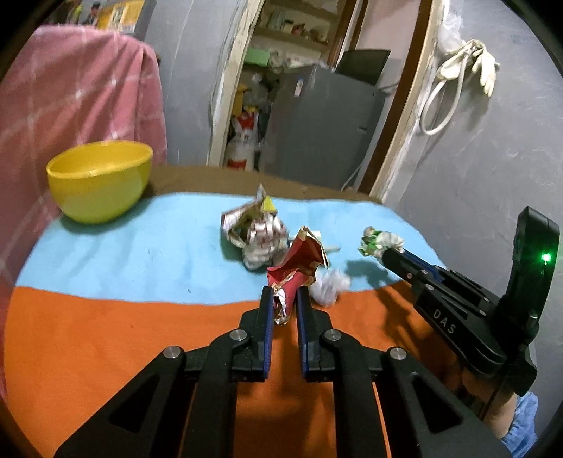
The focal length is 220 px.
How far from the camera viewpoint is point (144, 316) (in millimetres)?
119

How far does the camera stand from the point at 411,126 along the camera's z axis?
69.6 centimetres

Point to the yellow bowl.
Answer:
(100, 180)

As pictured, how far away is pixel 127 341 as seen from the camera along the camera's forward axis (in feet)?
0.327

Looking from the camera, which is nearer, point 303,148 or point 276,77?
point 303,148

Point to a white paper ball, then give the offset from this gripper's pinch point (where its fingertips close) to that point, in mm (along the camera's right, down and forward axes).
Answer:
(328, 285), offset (36, 2, 33)

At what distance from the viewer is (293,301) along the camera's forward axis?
0.388 feet

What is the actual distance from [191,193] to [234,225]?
0.115 m

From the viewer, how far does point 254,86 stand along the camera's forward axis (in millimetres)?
1290

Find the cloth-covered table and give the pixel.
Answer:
[105,334]

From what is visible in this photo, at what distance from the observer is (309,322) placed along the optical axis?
0.286 ft

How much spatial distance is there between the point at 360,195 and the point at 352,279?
190 mm

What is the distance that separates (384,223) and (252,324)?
258 millimetres

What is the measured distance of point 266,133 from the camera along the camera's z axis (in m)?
1.410

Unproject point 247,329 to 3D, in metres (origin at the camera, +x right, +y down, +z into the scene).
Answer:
(-0.015, 0.038, 0.084)

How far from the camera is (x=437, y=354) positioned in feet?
0.453

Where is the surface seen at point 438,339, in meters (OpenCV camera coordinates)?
(0.151, 0.099, 0.152)

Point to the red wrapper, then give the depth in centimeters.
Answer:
[298,262], 12.9 centimeters

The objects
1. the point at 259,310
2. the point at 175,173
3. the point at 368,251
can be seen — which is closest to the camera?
the point at 259,310

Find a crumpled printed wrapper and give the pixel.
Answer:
(258, 234)

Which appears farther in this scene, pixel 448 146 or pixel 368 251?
pixel 448 146

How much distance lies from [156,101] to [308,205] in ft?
1.540
